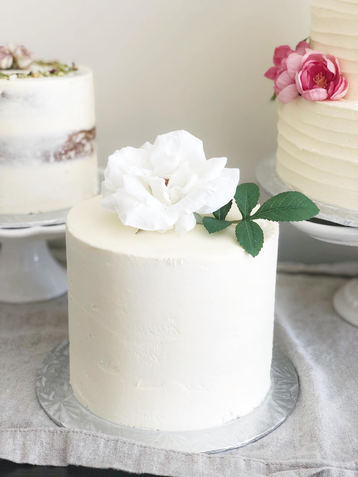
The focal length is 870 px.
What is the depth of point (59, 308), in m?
0.88
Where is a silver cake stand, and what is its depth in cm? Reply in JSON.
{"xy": [175, 441], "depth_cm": 64.4}
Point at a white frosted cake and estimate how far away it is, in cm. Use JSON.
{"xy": [171, 291], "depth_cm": 62.0}
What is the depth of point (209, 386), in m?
0.65
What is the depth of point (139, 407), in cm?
65.1
